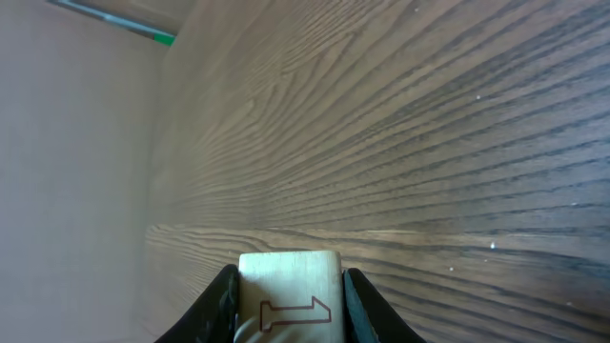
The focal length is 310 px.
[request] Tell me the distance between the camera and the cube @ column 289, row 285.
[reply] 8.1 cm
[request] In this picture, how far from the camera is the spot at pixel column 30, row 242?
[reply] 54.4 cm
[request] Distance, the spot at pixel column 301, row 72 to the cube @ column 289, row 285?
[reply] 18.3 cm
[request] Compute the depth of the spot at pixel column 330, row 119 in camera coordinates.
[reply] 19.8 cm
